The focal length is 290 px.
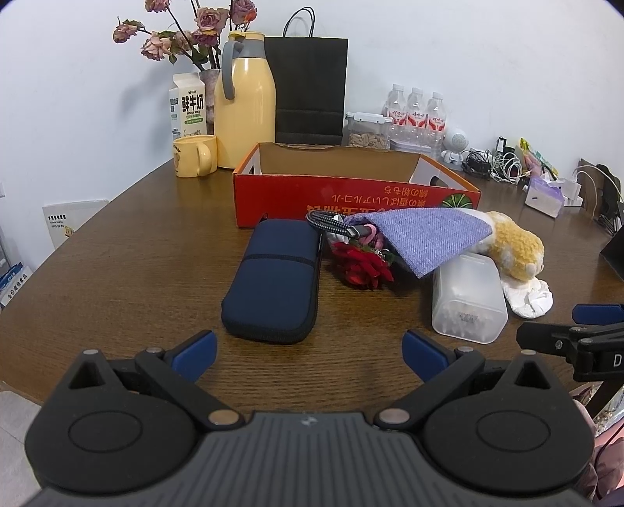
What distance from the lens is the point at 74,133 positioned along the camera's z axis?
0.72m

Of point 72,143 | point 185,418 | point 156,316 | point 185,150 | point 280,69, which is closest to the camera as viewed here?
point 185,418

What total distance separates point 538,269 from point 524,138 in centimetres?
87.7

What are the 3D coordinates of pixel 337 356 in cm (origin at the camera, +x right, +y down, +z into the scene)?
(2.0, 7.0, 20.4)

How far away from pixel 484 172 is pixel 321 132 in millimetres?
521

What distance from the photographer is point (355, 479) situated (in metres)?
0.04

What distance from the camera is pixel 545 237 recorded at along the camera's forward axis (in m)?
0.42

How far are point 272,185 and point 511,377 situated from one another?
0.31 m

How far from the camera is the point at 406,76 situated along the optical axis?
704mm

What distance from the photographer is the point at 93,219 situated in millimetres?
385

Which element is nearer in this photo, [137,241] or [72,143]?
[137,241]

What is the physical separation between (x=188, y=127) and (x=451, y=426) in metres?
0.74

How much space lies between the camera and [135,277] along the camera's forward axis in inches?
10.56

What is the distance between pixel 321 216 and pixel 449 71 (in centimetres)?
78.6

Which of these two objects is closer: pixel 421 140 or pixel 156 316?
pixel 156 316

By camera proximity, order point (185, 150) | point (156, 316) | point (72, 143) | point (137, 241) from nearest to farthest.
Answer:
point (156, 316) → point (137, 241) → point (185, 150) → point (72, 143)

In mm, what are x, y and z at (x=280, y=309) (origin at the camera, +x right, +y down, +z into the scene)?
(-21, 36, 211)

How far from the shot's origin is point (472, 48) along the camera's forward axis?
2.063 feet

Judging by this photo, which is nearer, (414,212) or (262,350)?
(262,350)

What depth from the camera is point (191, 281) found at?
0.27 meters

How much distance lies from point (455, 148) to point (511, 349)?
0.75 meters

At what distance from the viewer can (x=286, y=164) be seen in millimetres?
539

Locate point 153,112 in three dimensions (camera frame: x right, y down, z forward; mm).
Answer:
(-493, -464, 732)
